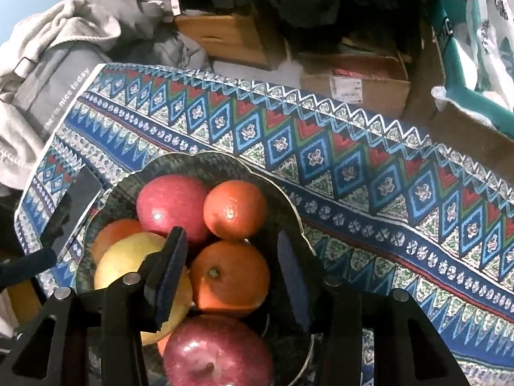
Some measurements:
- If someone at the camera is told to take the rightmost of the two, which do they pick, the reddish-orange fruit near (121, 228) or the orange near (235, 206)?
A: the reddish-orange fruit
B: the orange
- B
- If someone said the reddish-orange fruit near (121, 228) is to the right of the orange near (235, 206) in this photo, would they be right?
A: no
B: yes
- A
